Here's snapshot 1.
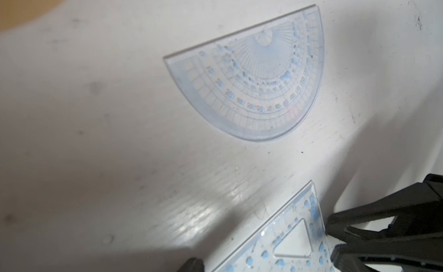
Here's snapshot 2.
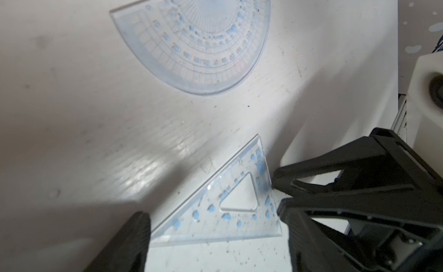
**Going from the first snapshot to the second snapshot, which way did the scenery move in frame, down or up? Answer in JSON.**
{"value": "up"}

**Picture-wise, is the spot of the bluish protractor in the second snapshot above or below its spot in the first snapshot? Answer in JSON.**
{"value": "above"}

